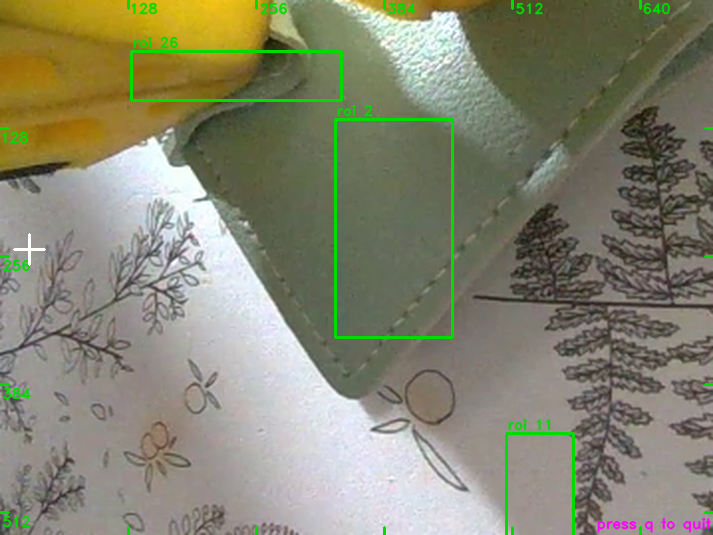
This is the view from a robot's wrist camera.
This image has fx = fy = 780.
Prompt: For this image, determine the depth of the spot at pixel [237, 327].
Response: 13.8 centimetres.

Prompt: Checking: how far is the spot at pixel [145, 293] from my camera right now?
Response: 15.5 centimetres.

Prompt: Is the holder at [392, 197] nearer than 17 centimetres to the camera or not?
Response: Yes.

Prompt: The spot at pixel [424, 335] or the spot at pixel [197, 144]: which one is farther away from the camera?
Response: The spot at pixel [197, 144].

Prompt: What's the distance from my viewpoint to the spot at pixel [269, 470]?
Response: 13.2 centimetres.

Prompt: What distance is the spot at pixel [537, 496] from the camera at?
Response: 9.9 centimetres.

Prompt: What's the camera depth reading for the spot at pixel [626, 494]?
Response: 9.1 centimetres.

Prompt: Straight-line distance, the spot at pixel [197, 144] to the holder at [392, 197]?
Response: 3.9 centimetres.

